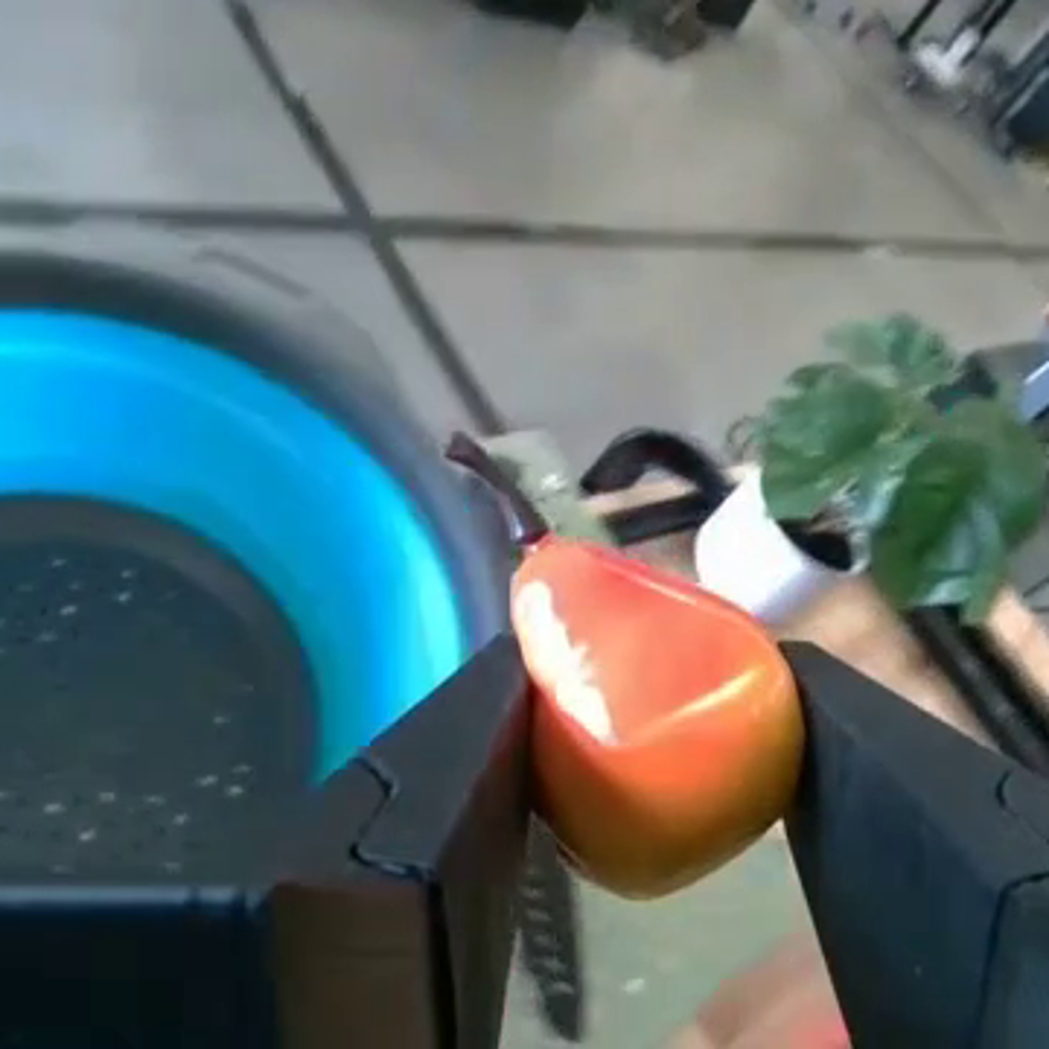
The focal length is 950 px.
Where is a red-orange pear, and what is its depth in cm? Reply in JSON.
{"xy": [642, 738], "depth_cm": 8.3}
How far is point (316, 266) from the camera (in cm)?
227.2
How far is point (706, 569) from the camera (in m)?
0.671
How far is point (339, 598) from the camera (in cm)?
29.2
